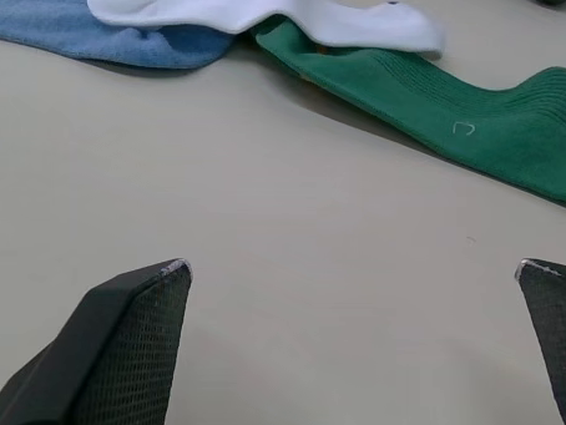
Input: Quick one: the point at (251, 388) nearer the lens than the point at (152, 337)? Return a boolean.
Output: false
Input: Give the pixel coordinates of a green sock. Answer 'NOT_FOUND' if you can't see it.
Output: (505, 127)
